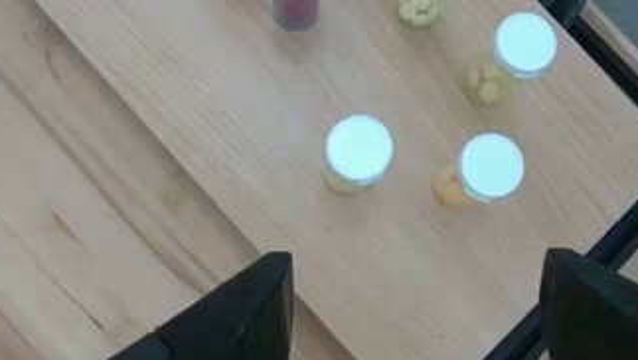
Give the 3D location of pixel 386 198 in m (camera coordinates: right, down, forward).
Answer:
(0.034, 0.009, 0.315)

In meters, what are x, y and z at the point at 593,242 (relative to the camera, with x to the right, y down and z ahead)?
(0.139, 0.031, 0.315)

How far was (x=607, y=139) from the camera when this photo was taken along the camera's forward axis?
323 mm

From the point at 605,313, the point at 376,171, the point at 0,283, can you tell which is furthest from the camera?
the point at 0,283

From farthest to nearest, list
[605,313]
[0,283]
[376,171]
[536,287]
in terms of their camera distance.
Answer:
1. [0,283]
2. [536,287]
3. [376,171]
4. [605,313]

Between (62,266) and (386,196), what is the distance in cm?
17.5

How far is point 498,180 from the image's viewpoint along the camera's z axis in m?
0.26

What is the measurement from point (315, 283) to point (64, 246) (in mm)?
140

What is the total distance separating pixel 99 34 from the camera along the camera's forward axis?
322 millimetres

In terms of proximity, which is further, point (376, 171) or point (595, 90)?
point (595, 90)

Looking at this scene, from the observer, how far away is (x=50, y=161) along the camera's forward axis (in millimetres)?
355

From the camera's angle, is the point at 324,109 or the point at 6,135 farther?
the point at 6,135

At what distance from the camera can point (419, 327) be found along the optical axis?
0.31 metres

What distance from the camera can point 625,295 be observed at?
0.271 feet

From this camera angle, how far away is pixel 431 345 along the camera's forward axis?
30.5 centimetres

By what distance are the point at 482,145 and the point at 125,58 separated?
17.9 cm

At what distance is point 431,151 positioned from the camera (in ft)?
1.05

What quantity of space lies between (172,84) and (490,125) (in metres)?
0.16

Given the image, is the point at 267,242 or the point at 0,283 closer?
the point at 267,242

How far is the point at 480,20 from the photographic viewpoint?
1.083ft

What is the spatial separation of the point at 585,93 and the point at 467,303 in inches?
4.96

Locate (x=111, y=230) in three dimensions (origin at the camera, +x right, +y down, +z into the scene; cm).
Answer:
(-11.0, 2.7, 35.1)

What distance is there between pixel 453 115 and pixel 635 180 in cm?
10.0
